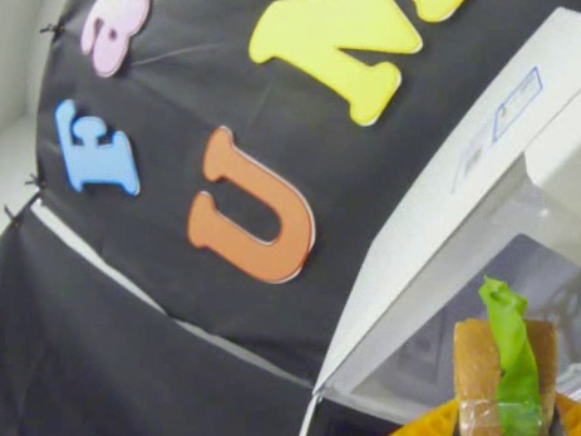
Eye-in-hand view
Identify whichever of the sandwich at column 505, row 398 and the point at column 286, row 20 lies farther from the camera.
I'd go with the point at column 286, row 20.
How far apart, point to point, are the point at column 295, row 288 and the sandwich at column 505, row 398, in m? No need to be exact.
Around 0.82 m, point to point.
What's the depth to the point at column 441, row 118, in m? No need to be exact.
Roughly 0.56 m from the viewpoint.
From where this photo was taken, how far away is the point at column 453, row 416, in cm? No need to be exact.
Roughly 11 cm from the viewpoint.
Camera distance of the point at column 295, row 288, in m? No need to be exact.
Depth: 0.90 m.
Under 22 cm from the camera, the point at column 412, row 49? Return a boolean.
false
